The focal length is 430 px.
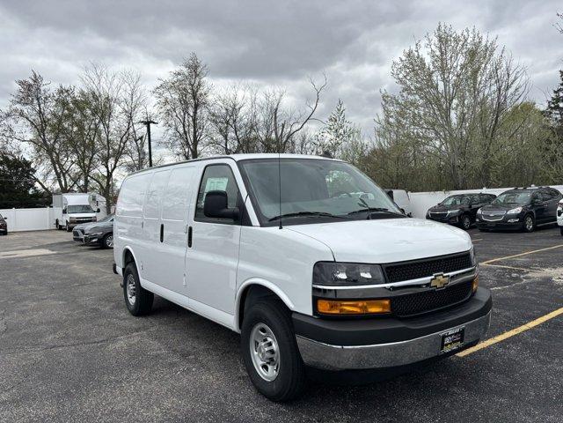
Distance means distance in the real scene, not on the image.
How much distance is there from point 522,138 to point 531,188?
7.49 m

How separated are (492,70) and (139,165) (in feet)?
81.8

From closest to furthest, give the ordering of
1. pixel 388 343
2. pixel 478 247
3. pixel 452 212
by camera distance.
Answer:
pixel 388 343 → pixel 478 247 → pixel 452 212

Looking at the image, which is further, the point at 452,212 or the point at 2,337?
the point at 452,212

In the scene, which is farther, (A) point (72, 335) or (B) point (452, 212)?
(B) point (452, 212)

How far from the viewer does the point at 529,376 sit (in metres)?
3.73

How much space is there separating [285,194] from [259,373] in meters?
1.54

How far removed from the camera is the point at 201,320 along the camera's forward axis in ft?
19.3

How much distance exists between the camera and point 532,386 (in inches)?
140

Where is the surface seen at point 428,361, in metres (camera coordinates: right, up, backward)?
(1.05, -1.07, -3.06)

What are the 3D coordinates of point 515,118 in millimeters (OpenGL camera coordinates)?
(13230, 5237, -24281)

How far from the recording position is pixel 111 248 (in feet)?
58.8

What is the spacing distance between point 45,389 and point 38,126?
141ft

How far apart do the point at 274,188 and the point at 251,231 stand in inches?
20.4

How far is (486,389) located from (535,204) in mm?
14593

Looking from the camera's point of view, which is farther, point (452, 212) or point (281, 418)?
point (452, 212)

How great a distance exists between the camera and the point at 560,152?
21188 mm

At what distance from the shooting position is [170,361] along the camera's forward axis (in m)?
4.45

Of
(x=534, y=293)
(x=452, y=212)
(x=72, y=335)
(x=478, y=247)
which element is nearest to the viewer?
(x=72, y=335)

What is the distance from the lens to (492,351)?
4320 mm

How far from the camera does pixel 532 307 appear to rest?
574cm

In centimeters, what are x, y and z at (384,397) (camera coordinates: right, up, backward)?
(83, -150, -346)

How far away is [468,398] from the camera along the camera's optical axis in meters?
3.38
